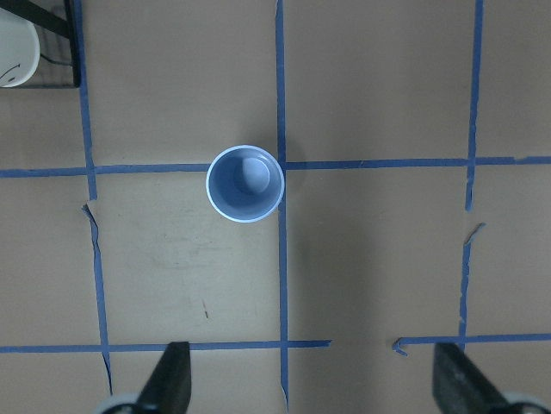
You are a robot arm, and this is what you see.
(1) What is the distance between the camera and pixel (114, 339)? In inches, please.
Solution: Somewhere near 20.9 in.
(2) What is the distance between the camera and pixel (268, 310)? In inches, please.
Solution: Somewhere near 20.8 in.
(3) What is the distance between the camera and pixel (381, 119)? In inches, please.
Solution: Somewhere near 19.5 in.
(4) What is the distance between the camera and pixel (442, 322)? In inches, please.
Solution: Somewhere near 21.0 in.
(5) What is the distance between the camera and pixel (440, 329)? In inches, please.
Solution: Somewhere near 21.1 in.
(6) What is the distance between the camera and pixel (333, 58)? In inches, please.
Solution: Somewhere near 19.0 in.
